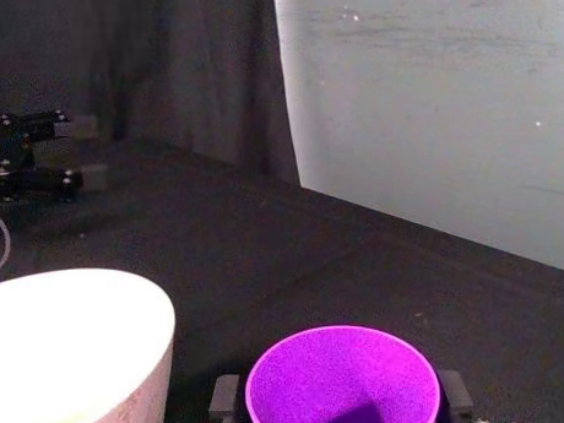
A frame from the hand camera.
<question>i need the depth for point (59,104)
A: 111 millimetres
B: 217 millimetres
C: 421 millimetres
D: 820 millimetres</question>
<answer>D: 820 millimetres</answer>
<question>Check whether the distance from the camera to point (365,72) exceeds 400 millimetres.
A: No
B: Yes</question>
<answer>B: Yes</answer>
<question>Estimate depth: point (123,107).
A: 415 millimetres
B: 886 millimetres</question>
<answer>B: 886 millimetres</answer>
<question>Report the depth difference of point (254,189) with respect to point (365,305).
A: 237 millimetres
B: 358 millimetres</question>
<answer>A: 237 millimetres</answer>
